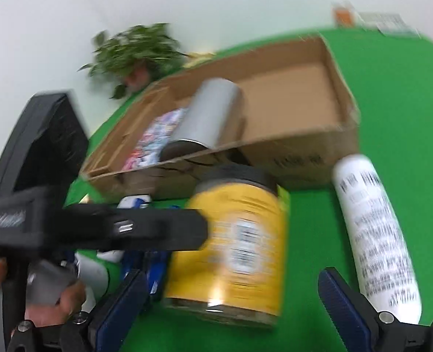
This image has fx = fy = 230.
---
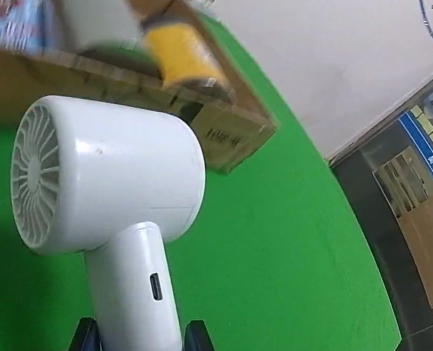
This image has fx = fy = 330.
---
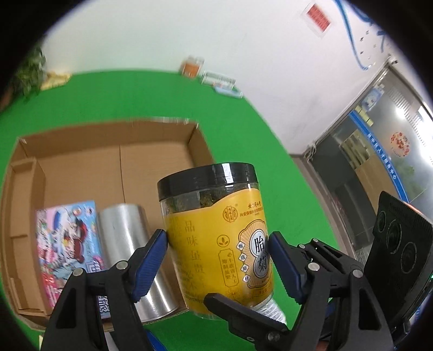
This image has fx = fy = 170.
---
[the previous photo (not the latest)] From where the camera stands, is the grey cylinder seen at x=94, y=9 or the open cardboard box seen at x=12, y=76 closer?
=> the open cardboard box
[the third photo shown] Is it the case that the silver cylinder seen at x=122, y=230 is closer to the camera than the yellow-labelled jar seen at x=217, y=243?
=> no
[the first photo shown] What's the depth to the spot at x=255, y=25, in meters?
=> 0.773 m
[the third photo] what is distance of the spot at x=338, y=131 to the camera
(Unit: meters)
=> 1.703 m
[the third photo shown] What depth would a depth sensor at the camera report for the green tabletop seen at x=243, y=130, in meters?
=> 0.578 m
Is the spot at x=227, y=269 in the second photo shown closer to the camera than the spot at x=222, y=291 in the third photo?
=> no
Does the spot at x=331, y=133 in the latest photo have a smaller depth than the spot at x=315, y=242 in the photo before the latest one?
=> no
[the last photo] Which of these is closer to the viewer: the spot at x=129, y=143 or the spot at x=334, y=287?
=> the spot at x=334, y=287
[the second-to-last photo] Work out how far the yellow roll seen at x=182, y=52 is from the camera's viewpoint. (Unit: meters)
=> 0.267 m
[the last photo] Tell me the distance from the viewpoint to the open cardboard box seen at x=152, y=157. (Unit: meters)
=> 0.335 m
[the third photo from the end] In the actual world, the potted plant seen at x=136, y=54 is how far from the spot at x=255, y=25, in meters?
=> 0.514 m
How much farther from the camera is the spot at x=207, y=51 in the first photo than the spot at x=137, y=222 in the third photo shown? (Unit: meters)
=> 0.750 m
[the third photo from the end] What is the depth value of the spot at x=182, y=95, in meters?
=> 0.546 m
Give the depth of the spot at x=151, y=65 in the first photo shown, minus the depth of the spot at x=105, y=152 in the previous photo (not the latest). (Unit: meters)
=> 0.883 m
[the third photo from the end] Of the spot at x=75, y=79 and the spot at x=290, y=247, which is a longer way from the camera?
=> the spot at x=75, y=79
